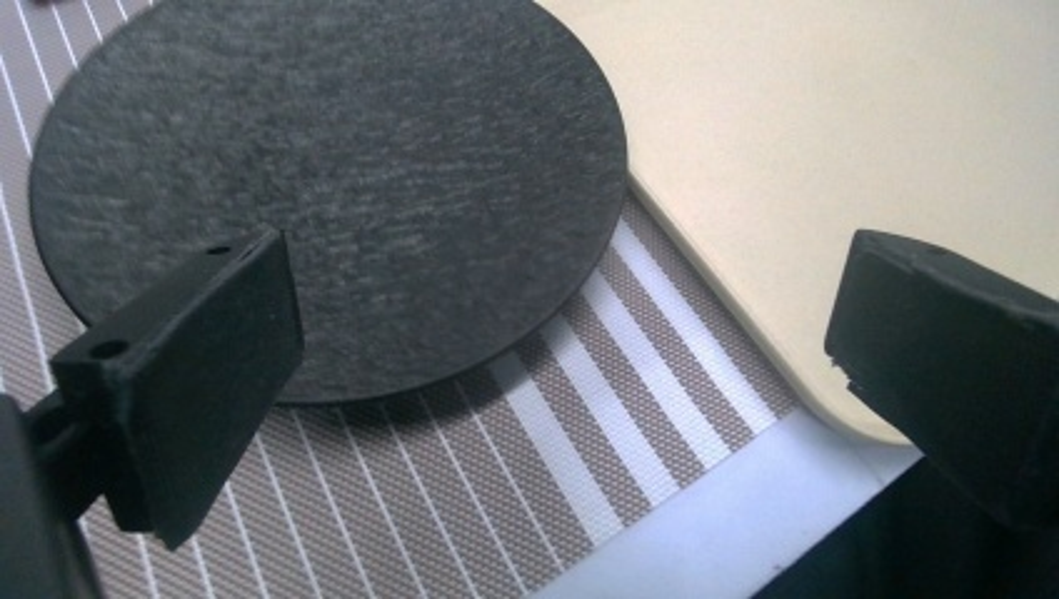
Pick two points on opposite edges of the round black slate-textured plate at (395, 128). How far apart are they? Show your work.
Physical span ≈ 19.9 cm
Opposite edges: (31, 202), (620, 202)
Span in the image = 620 − 31 = 589 px
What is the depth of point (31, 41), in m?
0.231
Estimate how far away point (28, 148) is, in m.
0.209
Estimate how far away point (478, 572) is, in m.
0.160
